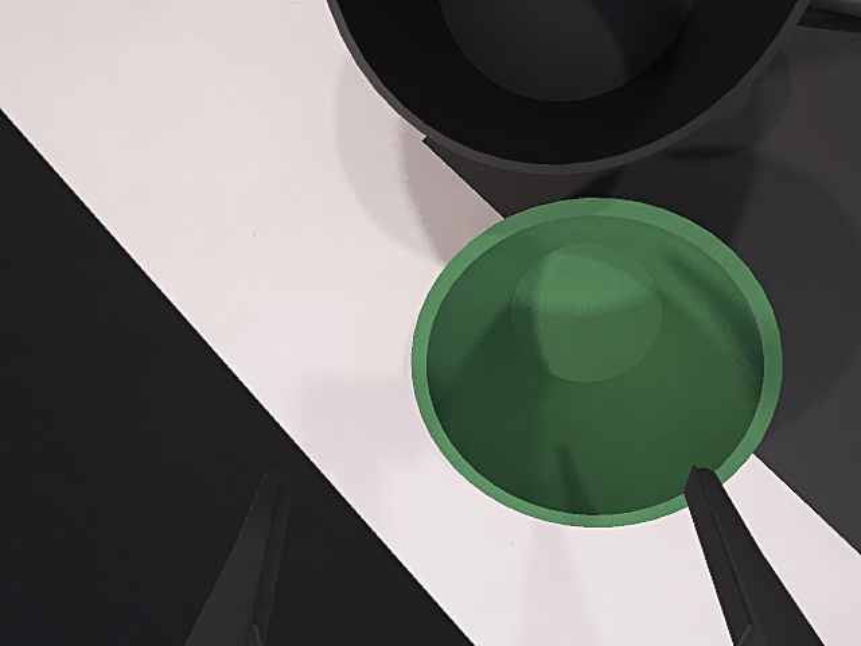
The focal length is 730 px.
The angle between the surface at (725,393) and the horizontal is 70 deg.
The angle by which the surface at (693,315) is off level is 61 deg.
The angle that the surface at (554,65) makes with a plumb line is 90 deg.
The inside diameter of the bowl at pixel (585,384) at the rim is 3.6 inches.
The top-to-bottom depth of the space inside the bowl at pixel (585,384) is 1.9 inches.
